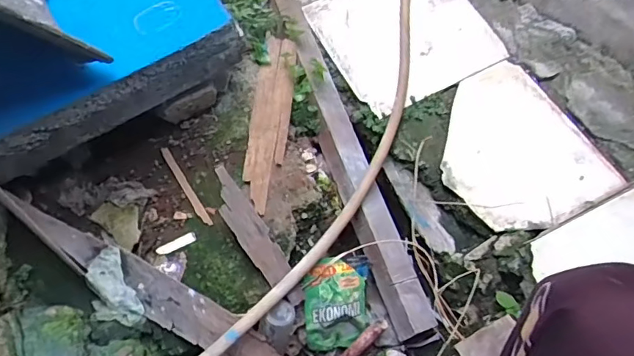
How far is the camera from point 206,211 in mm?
743

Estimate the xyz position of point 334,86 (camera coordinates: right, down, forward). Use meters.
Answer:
(0.033, -0.168, 0.892)

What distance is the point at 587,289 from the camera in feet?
1.039

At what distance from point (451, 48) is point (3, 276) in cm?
80.2

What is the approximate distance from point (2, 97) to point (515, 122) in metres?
0.845

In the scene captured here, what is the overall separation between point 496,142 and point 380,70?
28.8 cm

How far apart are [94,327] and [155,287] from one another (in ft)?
0.300

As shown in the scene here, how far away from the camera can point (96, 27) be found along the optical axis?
2.250ft

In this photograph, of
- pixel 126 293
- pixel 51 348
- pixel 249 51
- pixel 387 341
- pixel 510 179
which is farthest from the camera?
pixel 510 179

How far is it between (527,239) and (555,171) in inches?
7.40

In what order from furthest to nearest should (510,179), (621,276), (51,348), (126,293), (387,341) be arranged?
(510,179)
(387,341)
(126,293)
(51,348)
(621,276)

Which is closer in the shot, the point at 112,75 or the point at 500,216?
the point at 112,75

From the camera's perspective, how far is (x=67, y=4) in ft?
2.287

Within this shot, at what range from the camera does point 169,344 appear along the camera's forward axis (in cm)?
68.0

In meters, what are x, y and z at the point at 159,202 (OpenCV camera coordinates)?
(-0.242, 0.037, 0.744)

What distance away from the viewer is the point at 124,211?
72.9 centimetres

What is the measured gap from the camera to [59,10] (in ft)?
2.264

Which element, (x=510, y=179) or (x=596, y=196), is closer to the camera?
(x=596, y=196)

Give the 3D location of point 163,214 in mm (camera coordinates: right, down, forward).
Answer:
(-234, 56, 738)

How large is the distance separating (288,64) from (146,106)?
24.8 cm

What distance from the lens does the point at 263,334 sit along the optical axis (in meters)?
0.705

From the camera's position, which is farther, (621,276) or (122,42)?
(122,42)

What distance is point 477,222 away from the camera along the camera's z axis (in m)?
0.770
